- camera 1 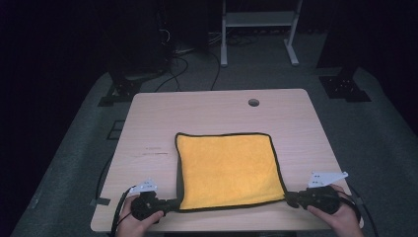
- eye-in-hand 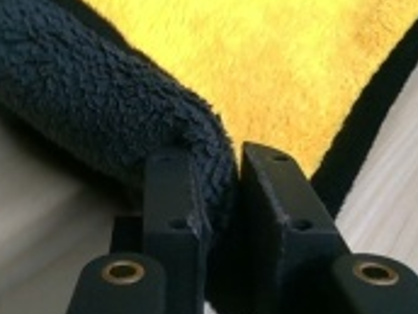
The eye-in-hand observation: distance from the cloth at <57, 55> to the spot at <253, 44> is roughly 91 mm
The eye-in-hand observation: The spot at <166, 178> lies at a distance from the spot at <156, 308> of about 31 mm.
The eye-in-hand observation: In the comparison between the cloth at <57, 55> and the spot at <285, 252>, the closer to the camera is the spot at <285, 252>.
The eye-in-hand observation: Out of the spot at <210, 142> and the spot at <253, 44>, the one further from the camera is the spot at <253, 44>.
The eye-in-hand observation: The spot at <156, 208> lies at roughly 81 mm from the camera.
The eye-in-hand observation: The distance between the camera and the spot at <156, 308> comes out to 63 mm.
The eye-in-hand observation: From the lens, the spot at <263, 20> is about 189 mm away.
